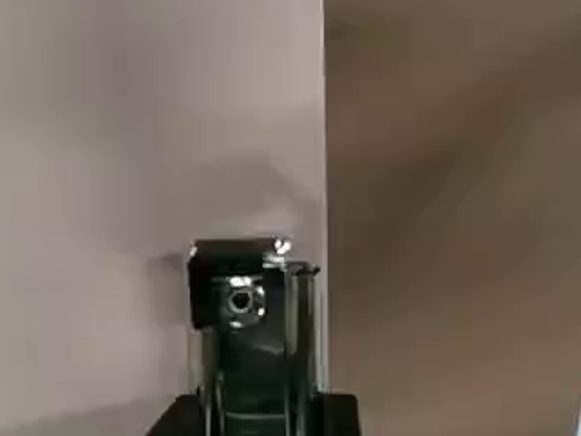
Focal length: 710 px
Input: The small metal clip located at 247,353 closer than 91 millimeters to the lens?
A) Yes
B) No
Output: B
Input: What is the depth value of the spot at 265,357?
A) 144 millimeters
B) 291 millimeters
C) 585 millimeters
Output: A
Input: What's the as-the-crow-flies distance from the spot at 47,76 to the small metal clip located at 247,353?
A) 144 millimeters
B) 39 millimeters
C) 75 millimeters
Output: C
